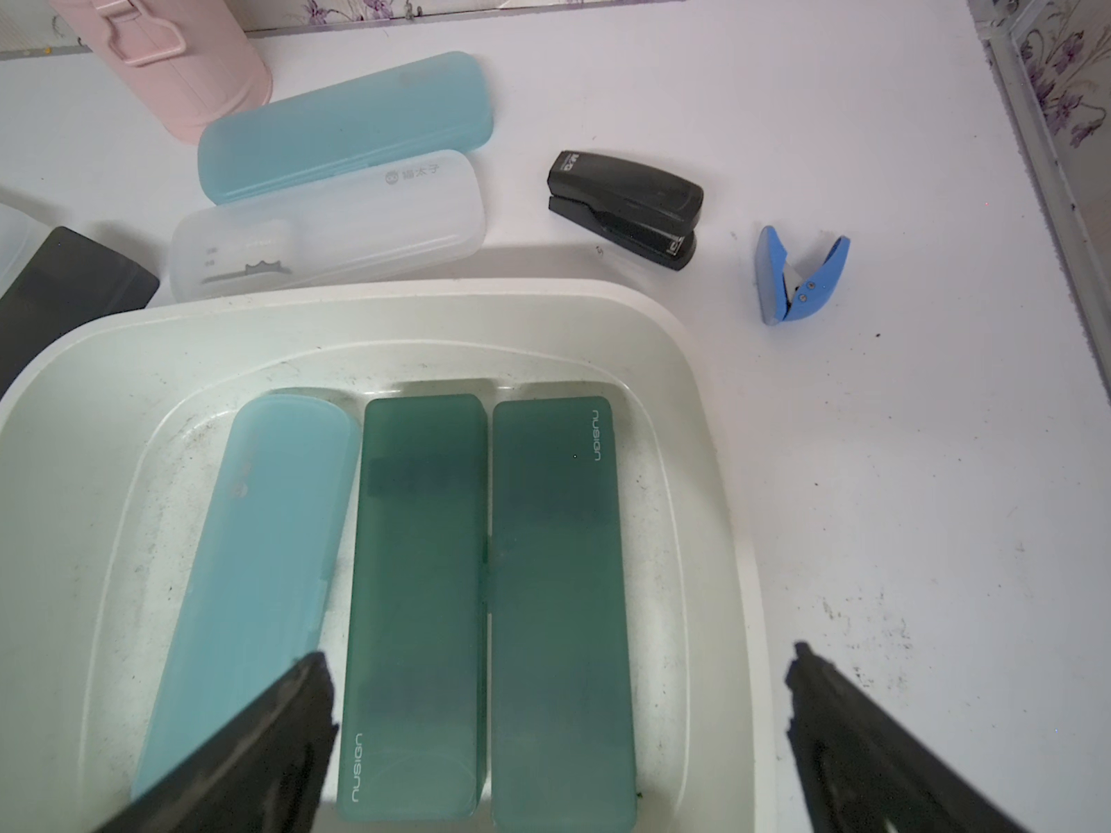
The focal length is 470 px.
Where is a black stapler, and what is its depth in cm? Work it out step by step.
Pixel: (628, 200)
Edges: (550, 171), (693, 230)
Size in pixels = √((693 - 550)² + (230 - 171)²) = 155 px
Actual size ≈ 10.1 cm
Distance from the camera = focal length × actual size / size in pixels = 470 × 10.1 / 155 = 30.6 cm
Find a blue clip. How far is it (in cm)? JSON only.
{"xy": [786, 302], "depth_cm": 28.6}
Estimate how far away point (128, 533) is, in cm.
28.6
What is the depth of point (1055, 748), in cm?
23.6
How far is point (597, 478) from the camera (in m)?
0.260
